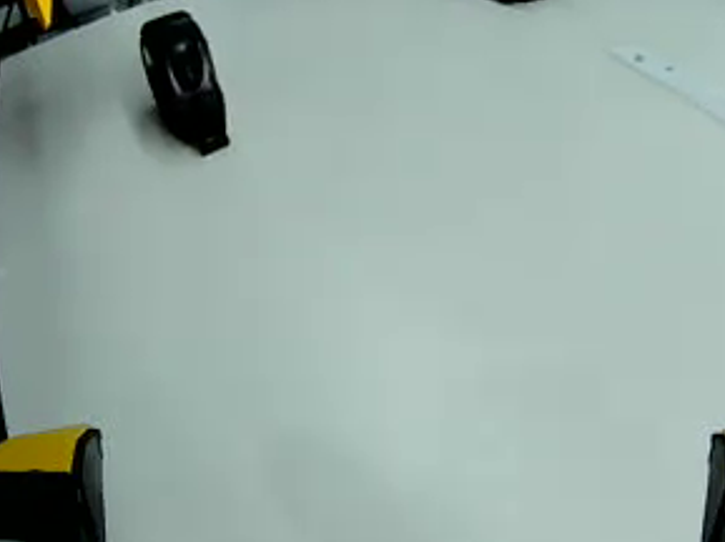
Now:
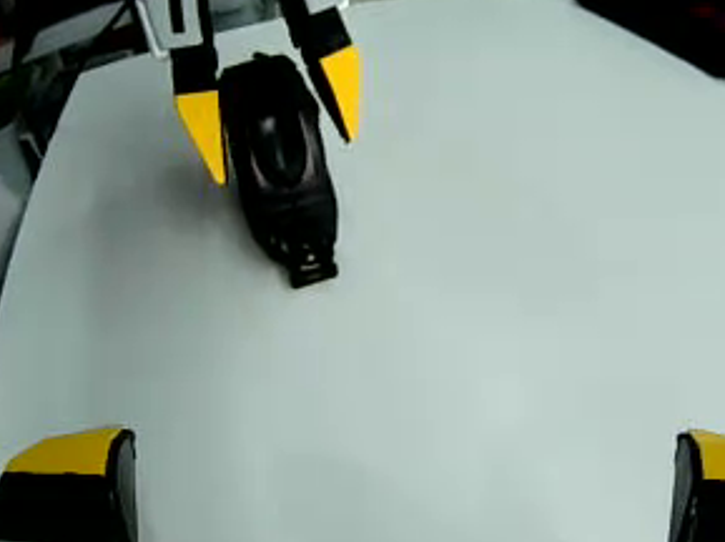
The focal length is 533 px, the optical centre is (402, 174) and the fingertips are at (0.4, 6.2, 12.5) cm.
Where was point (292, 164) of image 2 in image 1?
[195, 74]
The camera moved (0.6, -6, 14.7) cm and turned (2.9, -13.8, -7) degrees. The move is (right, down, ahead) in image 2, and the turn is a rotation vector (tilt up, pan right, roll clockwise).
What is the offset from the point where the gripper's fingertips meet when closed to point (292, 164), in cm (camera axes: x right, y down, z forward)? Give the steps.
Same point in image 1: (195, 74)
Lens distortion: too large to triangulate
Depth by eye: about 24.2 cm
Right of the camera = (x - centre x) * depth / focal length = (292 - 402) * 24.2 / 533 = -5.0 cm
Down from the camera = (y - centre y) * depth / focal length = (164 - 174) * 24.2 / 533 = -0.5 cm
Offset = (right, down, depth) - fingertips = (-5.0, -0.5, 24.2) - (0.4, 6.2, 12.5) = (-5.4, -6.7, 11.7) cm
Between the fingers? no
